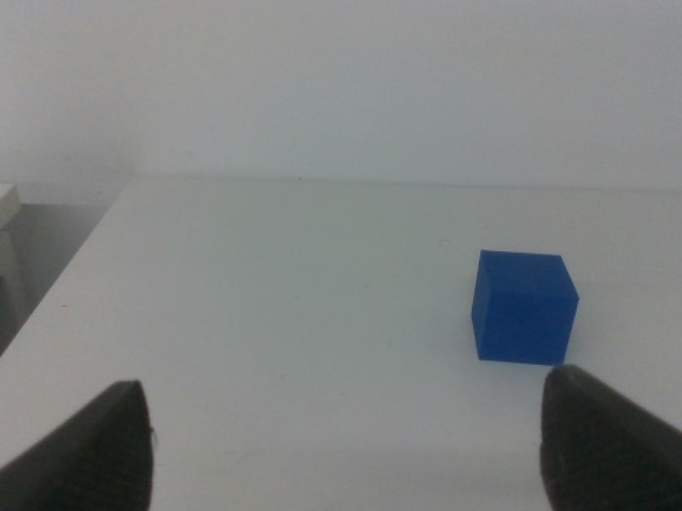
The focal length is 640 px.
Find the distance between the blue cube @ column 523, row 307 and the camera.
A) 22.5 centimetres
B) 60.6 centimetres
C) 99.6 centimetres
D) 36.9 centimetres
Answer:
D
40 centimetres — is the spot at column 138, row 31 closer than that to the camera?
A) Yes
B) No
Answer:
B
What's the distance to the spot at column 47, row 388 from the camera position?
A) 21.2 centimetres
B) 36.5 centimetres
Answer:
B
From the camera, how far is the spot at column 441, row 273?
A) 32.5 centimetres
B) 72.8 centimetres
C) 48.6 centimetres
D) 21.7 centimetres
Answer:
C
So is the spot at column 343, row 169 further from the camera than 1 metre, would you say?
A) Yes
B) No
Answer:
B
